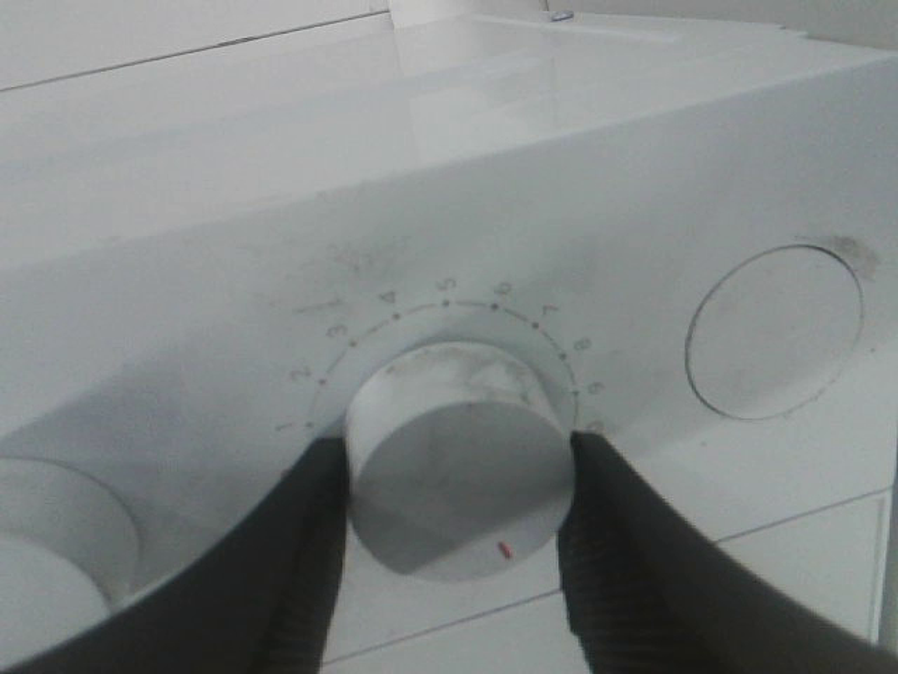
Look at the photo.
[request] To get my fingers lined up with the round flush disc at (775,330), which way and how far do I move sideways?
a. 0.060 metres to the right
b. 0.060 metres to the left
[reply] a
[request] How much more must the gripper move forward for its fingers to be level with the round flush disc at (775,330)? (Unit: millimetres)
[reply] 18 millimetres
